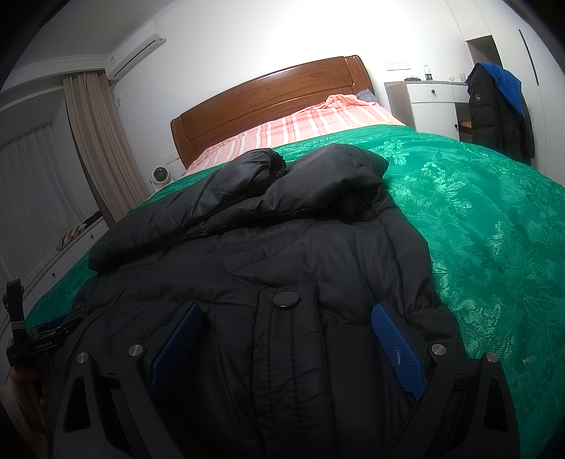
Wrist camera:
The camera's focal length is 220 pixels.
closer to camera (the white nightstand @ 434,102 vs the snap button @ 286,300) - the snap button
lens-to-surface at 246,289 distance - 0.130 meters
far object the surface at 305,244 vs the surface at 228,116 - the surface at 228,116
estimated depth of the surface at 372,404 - 0.061 meters
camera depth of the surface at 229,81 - 1.594 meters
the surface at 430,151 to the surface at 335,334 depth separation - 0.234 meters
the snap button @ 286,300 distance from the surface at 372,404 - 0.069 meters
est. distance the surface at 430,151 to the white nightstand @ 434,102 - 1.424 meters
